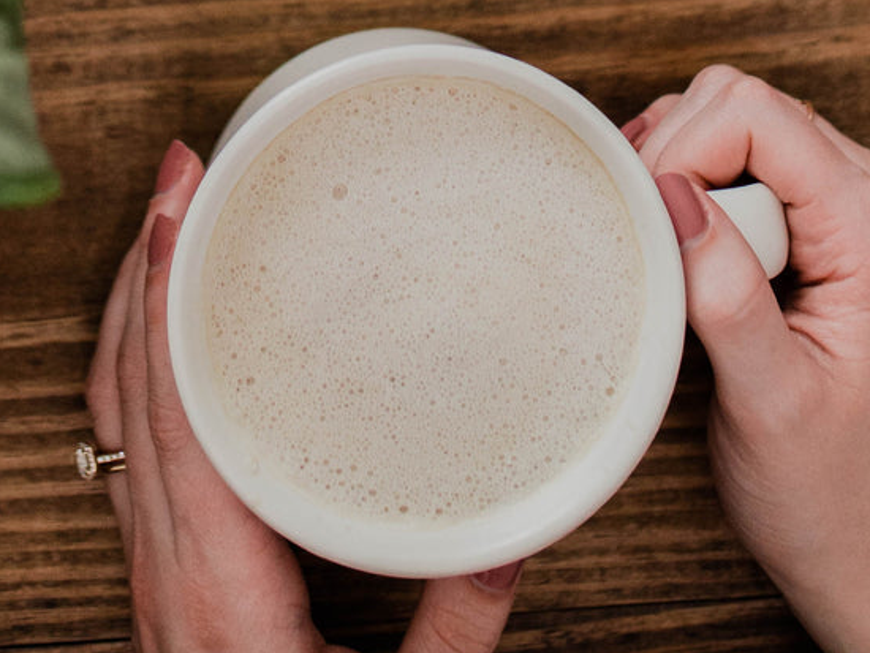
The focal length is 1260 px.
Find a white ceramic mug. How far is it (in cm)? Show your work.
Location: (584, 470)
Edge pixels: (385, 29), (492, 566)
Span in pixels = √((492 - 385)² + (566 - 29)²) = 548 px
Real span ≈ 9.8 cm
Distance from the camera = focal length × real span / span in pixels = 1260 × 9.8 / 548 = 22.5 cm
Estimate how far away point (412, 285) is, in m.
0.229
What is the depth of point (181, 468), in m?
0.261
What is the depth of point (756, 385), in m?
0.253
